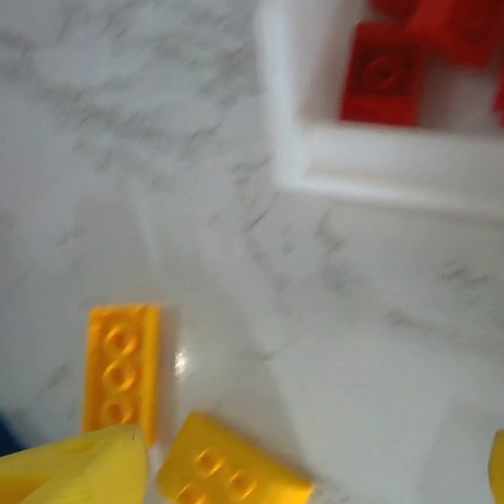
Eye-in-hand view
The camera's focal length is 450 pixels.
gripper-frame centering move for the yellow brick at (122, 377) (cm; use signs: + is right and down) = -9.0, 5.5
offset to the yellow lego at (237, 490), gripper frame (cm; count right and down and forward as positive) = -3.2, 7.6, 5.3
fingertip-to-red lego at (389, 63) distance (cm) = 16.4
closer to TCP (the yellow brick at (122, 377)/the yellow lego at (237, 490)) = yellow lego
